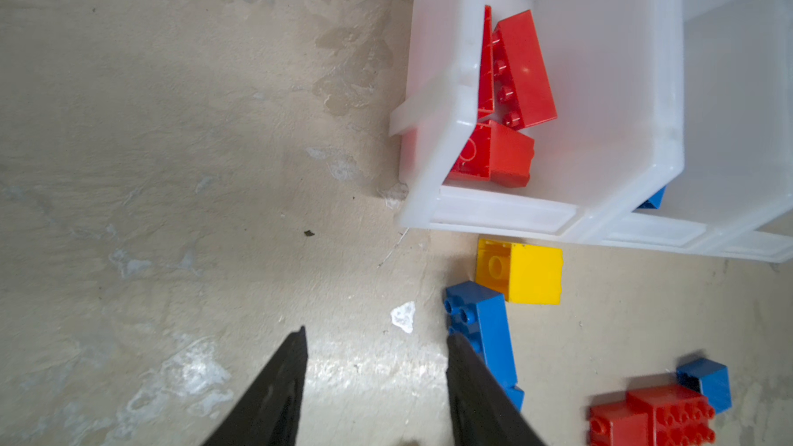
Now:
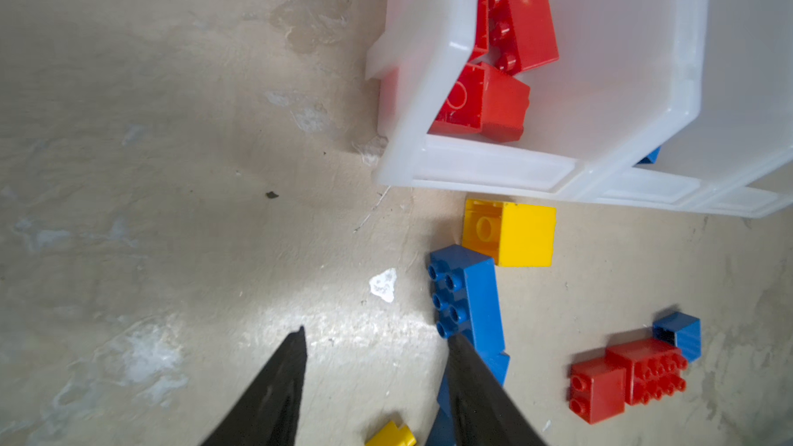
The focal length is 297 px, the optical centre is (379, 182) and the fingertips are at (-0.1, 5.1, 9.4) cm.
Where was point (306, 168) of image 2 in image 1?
[338, 210]
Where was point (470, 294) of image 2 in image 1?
[482, 327]
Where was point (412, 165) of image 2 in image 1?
[429, 211]
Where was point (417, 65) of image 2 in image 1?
[432, 131]
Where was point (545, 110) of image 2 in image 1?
[549, 160]
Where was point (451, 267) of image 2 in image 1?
[465, 302]
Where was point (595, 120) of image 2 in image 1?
[592, 171]
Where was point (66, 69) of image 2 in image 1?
[159, 133]
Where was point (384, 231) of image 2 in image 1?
[404, 267]
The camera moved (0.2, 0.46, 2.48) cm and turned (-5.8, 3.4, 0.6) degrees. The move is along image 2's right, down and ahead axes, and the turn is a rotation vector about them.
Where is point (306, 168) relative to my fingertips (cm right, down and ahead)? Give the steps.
Same point in image 1: (338, 210)
Lens distortion: small
With the camera's turn undone = (338, 210) rotated by (5.8, -3.4, -0.6) degrees = (320, 180)
Parallax in x = 320 - 306 = 14 px
Pixels from centre = 320 - 379 = -59 px
Depth = (focal length × move right - pixels from centre × move ahead) / parallax = (297 × 0.2 - (-59) × 2.48) / 14 = (59.4 - (-146.32)) / 14 = 205.72 / 14 = 14.7 cm
Right of the camera = (x - centre x) × depth / focal length = (306 - 379) × 14.7 / 297 = -3.6 cm
Down from the camera = (y - centre y) × depth / focal length = (168 - 182) × 14.7 / 297 = -0.7 cm
From the fingertips = (right, down, depth) - fingertips = (-3.6, -0.7, 14.7) - (-0.1, 5.1, 9.4) = (-3.5, -5.8, 5.3) cm
Is that point where the fingertips would close? no
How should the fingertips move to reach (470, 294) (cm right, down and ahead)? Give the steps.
Same point in image 1: (482, 327)
Lens distortion: small
With the camera's turn undone = (482, 327) rotated by (5.8, -3.4, -0.6) degrees = (460, 288)
Parallax in x = 460 - 470 = -10 px
Pixels from centre = 460 - 379 = 81 px
Depth = (focal length × move right - pixels from centre × move ahead) / parallax = (297 × 0.2 - 81 × 2.48) / (-10) = (59.4 - 200.88) / (-10) = -141.48 / (-10) = 14.1 cm
Right of the camera ≈ 4.4 cm
Down from the camera ≈ 5.0 cm
From the fingertips = (right, down, depth) - fingertips = (4.4, 5.0, 14.1) - (-0.1, 5.1, 9.4) = (4.5, -0.1, 4.7) cm
Is that point where the fingertips would close? no
